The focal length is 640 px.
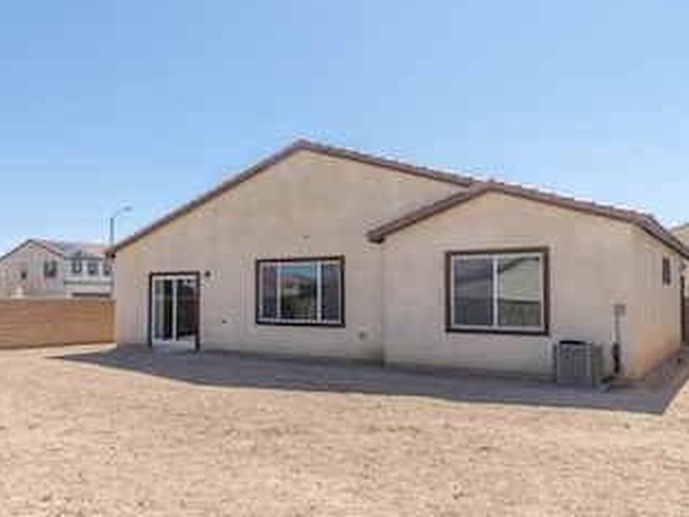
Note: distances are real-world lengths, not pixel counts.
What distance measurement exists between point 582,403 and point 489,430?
2.91 meters

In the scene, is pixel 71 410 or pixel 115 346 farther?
pixel 115 346

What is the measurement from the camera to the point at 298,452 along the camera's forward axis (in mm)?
6874

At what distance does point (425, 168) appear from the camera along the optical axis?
15.8 meters

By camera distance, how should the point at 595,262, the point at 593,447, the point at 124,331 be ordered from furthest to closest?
the point at 124,331 > the point at 595,262 > the point at 593,447

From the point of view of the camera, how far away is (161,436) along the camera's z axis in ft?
23.9

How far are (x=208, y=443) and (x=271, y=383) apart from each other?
493 centimetres

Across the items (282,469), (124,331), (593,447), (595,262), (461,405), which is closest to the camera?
(282,469)

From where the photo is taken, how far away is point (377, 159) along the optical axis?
16.1 m

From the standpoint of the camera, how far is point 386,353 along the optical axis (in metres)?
14.6

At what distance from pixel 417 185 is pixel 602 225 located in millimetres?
4065

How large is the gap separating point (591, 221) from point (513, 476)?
8.05 m

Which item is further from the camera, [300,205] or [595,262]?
[300,205]

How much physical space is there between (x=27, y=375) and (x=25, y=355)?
5416mm

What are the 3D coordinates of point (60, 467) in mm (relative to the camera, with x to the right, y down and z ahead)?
(-2747, 2032, 5706)

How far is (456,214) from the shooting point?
1420 cm

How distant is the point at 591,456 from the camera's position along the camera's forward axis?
23.8 ft

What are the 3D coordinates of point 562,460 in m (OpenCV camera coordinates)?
(2.13, 2.08, 6.99)

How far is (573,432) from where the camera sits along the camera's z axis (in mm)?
8497

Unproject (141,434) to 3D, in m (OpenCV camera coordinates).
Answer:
(-2.45, 2.13, 7.34)

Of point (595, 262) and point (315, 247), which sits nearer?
point (595, 262)

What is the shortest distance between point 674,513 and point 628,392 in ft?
23.0

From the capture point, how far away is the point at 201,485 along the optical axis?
545cm
